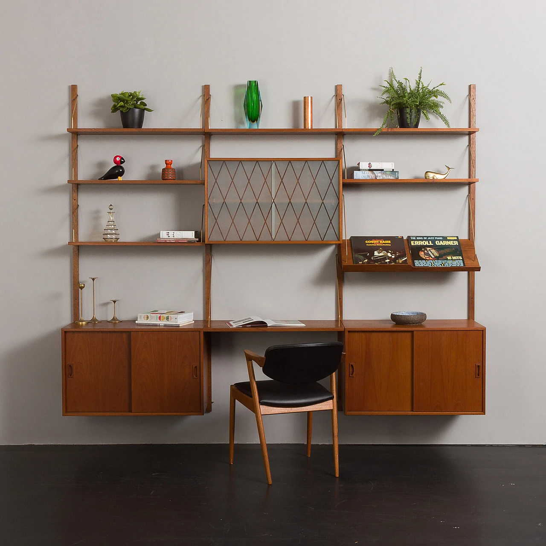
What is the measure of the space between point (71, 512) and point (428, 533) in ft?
5.84

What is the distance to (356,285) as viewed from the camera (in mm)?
3729

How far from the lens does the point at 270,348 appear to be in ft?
9.15

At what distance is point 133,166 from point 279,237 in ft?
3.83

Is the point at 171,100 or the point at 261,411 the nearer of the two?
the point at 261,411

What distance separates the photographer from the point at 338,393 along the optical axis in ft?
12.2

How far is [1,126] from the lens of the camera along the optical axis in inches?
146

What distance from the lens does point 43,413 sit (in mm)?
3754

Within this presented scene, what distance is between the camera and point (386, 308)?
3.73 meters

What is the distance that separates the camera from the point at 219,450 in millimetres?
3607

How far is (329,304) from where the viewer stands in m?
3.73

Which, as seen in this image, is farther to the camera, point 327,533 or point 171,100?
point 171,100

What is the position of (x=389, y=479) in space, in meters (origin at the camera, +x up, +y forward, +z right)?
(-1.21, 3.11, 0.68)

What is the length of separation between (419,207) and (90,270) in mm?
2366

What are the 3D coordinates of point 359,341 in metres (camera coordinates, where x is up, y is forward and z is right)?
(-0.44, 3.36, 0.55)

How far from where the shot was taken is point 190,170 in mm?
3705

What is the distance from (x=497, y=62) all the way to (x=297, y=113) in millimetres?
1417

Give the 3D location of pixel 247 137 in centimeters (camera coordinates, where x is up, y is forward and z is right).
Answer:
(94, 369, -18)

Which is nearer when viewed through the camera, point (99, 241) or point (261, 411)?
point (261, 411)

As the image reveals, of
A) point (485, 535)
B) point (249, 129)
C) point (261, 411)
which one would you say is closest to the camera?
point (485, 535)

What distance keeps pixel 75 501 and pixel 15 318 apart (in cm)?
151

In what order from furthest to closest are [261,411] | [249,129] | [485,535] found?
1. [249,129]
2. [261,411]
3. [485,535]

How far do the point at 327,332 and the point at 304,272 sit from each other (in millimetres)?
452
